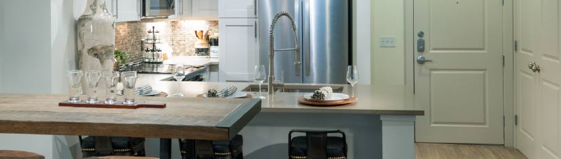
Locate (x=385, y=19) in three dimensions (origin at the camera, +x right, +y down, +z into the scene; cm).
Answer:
(95, -55, 664)

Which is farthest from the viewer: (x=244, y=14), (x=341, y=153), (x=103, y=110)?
(x=244, y=14)

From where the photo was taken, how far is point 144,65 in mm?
6257

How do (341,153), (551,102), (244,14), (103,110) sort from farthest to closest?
1. (244,14)
2. (551,102)
3. (341,153)
4. (103,110)

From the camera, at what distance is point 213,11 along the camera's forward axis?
7.05 m

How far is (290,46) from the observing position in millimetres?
6121

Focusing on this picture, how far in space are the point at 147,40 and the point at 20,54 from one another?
3062mm

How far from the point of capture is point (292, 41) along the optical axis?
6.09m

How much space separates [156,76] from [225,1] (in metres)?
1.33

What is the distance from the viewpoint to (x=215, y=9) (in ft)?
23.1

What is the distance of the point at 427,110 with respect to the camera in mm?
6950

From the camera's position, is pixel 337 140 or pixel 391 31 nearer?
pixel 337 140

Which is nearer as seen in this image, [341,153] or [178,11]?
[341,153]

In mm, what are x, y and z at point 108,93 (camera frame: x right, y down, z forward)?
(-591, 47, 2470)

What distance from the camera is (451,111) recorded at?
6906 mm

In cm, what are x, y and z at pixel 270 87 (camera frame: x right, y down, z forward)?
(-6, 4, 397)

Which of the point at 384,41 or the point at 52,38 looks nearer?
the point at 52,38

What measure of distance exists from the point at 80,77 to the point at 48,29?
130 cm

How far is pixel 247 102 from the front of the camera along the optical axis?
251 centimetres

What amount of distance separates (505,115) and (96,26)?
4217 millimetres

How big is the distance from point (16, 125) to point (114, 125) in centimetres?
31

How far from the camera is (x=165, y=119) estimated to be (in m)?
2.14

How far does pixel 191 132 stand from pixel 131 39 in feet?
15.1
